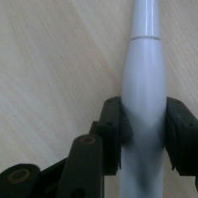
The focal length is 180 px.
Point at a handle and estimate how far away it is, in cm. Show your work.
Location: (144, 74)
Edges: (121, 98), (166, 99)
Span in the image = sqrt((166 - 121)^2 + (99 - 98)^2) = 45 px
Actual span ≈ 2.2 cm
Depth = focal length * actual span / span in the image = 180 * 2.2 / 45 = 8.8 cm
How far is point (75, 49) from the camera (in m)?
0.11
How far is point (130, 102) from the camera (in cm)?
8.5
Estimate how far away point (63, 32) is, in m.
0.11
